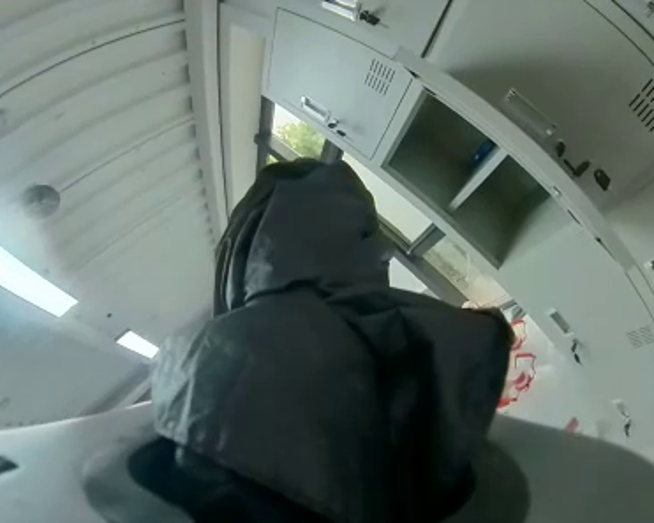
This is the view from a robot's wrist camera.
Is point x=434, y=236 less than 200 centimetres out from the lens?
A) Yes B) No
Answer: A
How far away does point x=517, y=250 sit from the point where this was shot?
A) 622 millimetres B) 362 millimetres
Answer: A
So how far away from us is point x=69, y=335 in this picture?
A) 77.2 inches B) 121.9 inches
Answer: A
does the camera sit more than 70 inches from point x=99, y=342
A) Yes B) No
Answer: A
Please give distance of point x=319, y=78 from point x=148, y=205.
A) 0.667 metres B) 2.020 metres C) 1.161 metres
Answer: B
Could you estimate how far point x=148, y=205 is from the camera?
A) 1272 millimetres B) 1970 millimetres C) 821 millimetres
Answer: B
